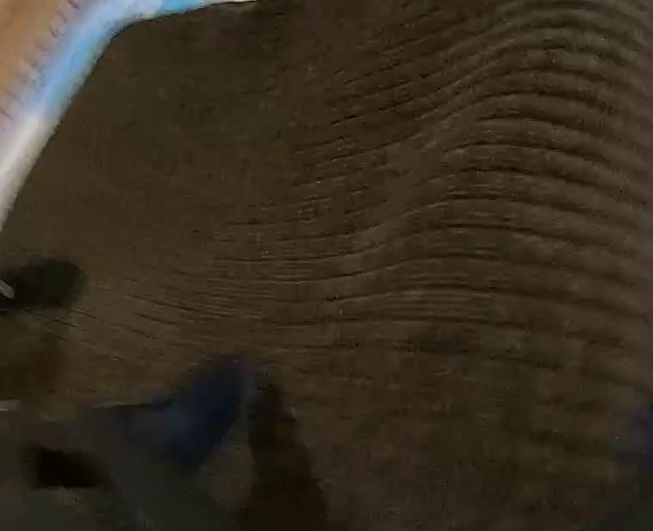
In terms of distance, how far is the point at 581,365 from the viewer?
10.5cm

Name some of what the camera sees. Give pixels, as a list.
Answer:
- pants (427,153)

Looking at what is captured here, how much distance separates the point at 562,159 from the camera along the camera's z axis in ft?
0.396

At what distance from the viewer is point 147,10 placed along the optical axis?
2.204ft

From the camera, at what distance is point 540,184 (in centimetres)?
12.1

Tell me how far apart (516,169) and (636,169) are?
25 mm

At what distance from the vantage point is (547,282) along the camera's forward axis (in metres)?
0.113

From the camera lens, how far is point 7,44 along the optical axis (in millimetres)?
979

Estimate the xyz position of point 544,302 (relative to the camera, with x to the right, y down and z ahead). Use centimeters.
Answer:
(3.9, 0.7, 11.2)

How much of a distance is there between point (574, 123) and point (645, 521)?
0.281 ft

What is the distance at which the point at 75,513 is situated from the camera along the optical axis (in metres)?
0.065

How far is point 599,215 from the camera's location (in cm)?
11.4

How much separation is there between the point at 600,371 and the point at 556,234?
28 mm

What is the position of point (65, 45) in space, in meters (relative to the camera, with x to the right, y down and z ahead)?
(-0.417, -0.330, 0.906)

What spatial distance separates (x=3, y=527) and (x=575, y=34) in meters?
0.139
